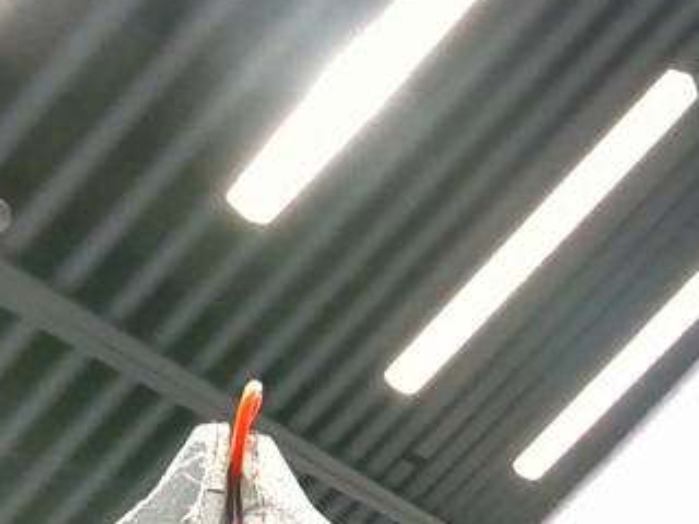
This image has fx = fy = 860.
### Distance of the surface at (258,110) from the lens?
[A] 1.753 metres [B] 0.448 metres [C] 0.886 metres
[A]

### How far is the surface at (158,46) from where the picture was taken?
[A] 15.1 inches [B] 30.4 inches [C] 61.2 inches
[C]

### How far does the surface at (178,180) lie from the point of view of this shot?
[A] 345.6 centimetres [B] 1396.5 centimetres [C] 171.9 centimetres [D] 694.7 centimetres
[C]

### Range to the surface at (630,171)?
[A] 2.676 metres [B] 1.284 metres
[A]

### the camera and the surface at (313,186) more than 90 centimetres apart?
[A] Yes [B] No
[A]

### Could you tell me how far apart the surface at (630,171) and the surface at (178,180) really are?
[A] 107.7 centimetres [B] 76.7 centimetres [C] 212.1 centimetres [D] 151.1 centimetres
[D]

